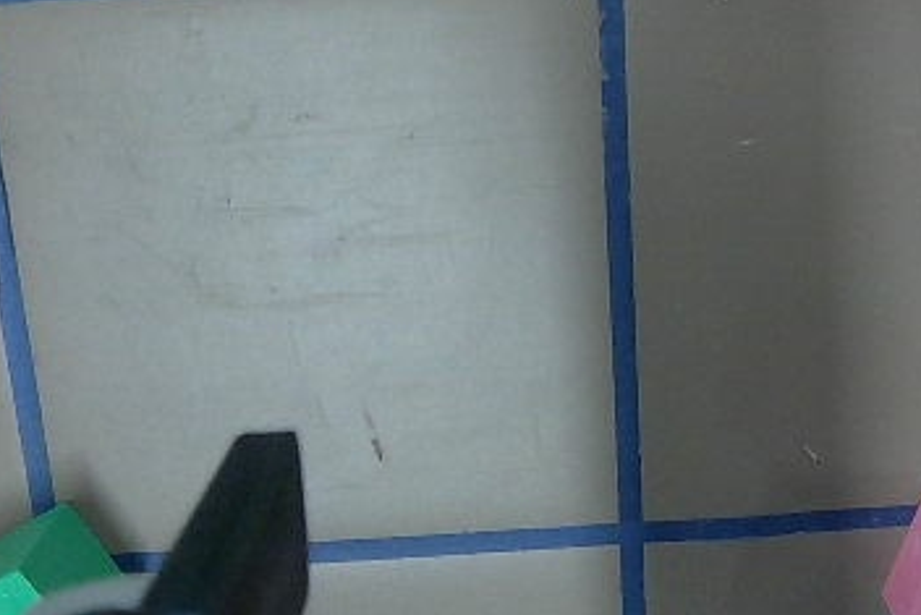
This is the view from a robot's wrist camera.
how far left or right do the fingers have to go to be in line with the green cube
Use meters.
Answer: left: 0.225 m
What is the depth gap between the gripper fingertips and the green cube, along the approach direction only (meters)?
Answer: approximately 0.282 m
